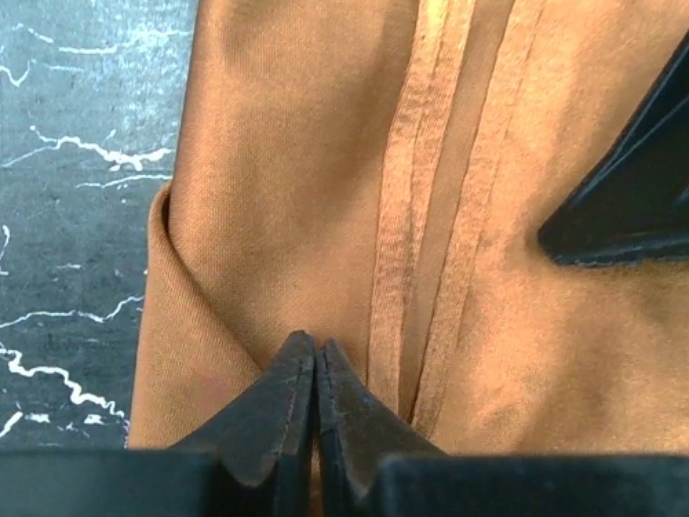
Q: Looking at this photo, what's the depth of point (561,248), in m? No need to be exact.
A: 0.15 meters.
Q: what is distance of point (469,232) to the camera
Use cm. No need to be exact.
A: 16 centimeters.
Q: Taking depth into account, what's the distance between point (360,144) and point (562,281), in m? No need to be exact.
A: 0.07 meters.
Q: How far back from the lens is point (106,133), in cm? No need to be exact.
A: 15 centimeters.
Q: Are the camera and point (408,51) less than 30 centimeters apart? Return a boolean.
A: True
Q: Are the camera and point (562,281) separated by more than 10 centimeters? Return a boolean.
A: True
